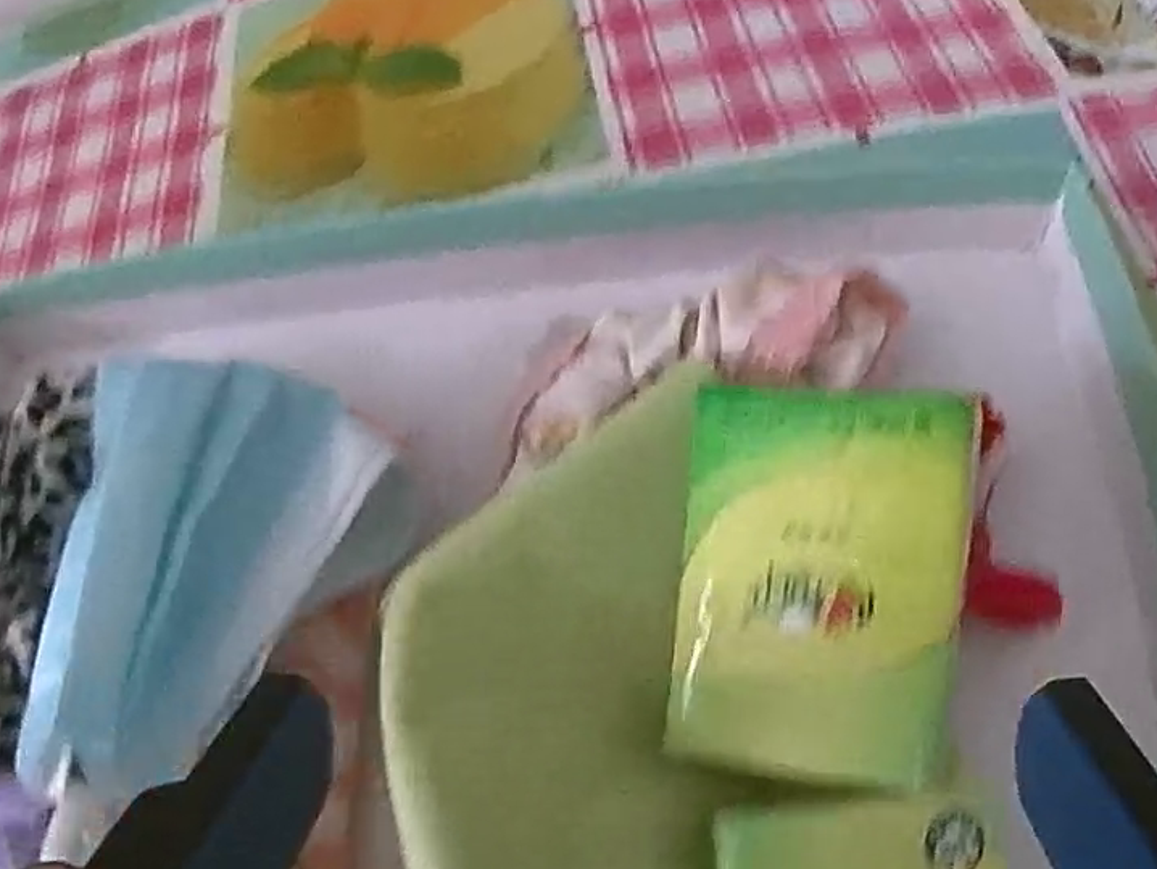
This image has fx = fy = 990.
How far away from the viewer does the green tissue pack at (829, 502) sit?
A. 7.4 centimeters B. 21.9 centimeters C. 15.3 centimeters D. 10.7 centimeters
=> C.
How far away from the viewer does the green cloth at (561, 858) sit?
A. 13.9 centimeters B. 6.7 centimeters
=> A.
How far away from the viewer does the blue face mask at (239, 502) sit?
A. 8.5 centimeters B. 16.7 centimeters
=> B.
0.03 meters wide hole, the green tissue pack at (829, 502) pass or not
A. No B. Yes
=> A.
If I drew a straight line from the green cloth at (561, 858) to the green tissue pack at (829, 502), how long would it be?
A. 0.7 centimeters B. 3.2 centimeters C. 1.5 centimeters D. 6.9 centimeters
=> D.
